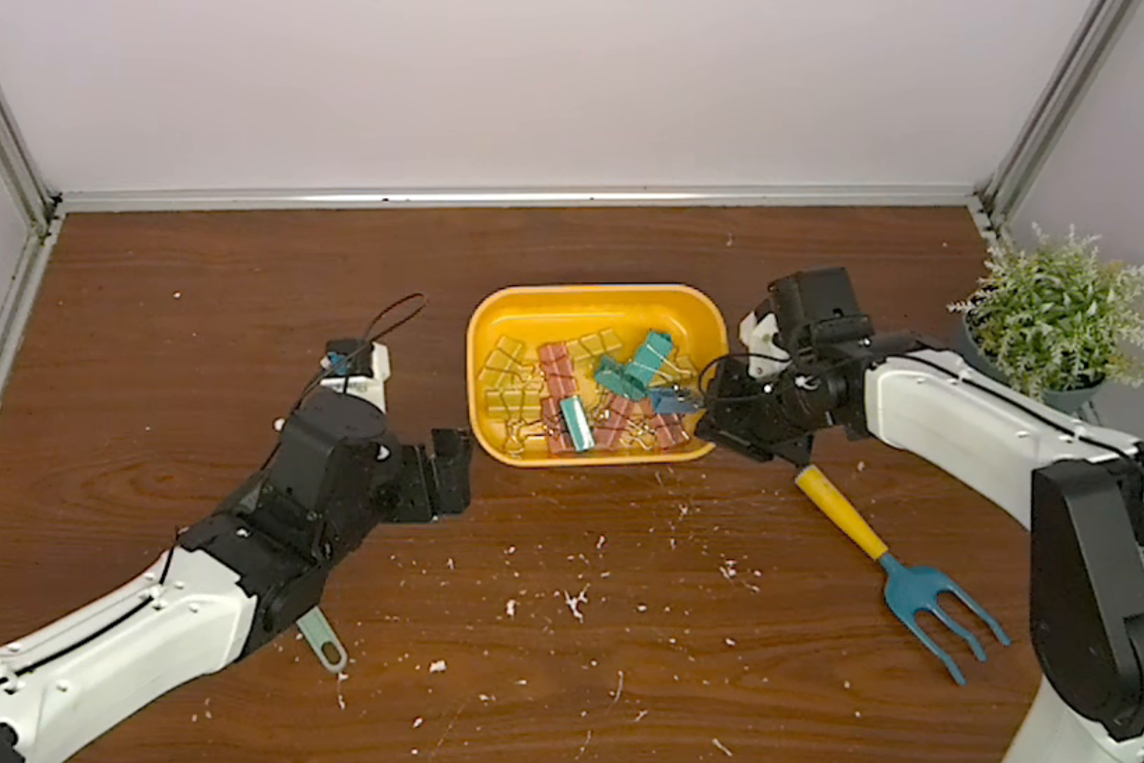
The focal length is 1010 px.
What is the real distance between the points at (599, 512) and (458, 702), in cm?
22.5
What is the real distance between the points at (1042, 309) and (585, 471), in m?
0.44
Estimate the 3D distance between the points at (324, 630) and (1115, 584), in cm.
61.1
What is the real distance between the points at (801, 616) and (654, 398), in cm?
23.2
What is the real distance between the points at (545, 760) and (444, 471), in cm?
26.2
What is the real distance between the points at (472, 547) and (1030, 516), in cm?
52.4
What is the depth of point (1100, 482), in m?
0.50
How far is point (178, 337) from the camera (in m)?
1.12
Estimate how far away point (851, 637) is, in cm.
89.0
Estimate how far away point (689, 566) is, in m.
0.93
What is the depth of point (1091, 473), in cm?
51.8
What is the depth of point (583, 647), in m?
0.89
